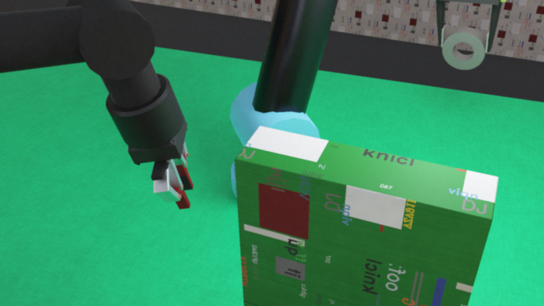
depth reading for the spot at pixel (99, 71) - 49.6 cm.
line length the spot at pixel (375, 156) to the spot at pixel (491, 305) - 35.7 cm.
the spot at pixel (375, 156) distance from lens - 47.4 cm.
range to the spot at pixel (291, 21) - 72.3 cm.
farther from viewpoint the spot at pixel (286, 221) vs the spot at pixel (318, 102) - The spot at pixel (318, 102).
